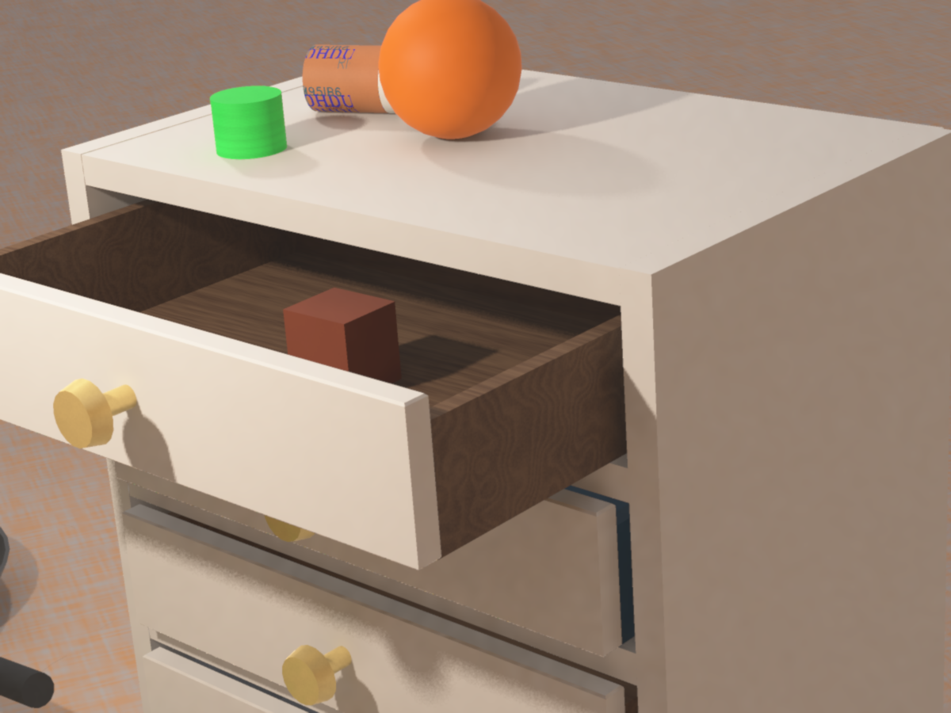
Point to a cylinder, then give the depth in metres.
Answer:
(248, 122), 0.933 metres

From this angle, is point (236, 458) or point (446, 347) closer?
point (236, 458)

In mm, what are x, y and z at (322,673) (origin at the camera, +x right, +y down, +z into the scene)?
(-69, 143, 907)

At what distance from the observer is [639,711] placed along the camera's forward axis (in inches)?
32.63

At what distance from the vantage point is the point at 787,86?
8.913 ft

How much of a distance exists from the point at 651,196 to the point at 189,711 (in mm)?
385

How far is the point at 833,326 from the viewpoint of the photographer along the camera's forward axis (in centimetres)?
85.7

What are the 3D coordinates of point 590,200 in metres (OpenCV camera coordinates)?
(0.048, -0.065, 0.844)

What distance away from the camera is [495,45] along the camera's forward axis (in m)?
0.915

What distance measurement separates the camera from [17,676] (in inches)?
48.18

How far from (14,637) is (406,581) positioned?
619 mm

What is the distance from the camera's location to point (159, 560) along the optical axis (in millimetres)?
1011

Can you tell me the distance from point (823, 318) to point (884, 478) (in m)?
0.106

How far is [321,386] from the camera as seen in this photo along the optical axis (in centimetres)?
72.2

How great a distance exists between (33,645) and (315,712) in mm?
374

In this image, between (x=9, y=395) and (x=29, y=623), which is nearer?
(x=9, y=395)

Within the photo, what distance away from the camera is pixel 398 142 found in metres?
0.950

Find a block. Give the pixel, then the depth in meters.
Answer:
[345,333], 0.852 meters

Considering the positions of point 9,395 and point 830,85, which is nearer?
point 9,395
